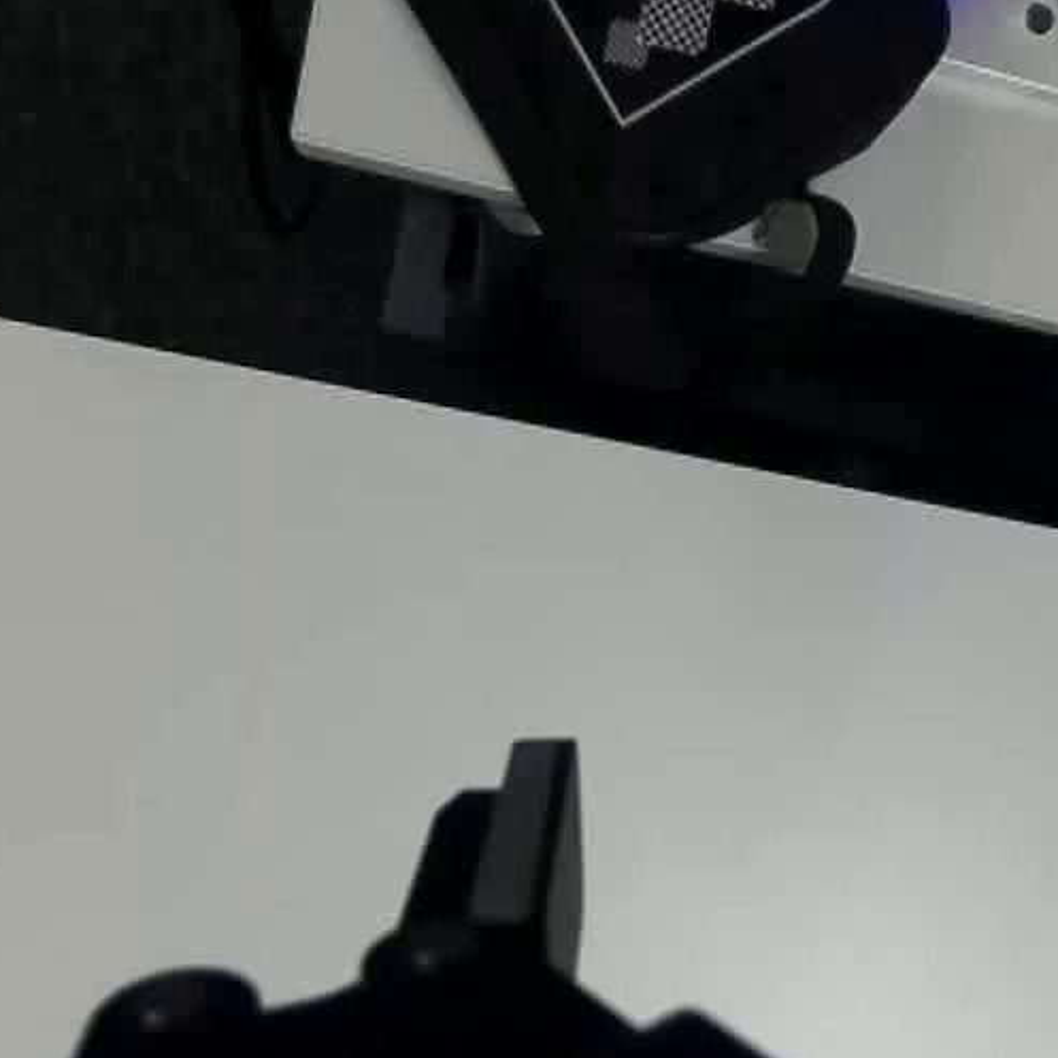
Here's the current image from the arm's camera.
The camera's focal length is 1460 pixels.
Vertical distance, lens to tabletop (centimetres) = 54
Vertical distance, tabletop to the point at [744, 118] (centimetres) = 8
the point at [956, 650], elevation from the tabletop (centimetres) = 0
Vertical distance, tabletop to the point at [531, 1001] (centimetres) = 44
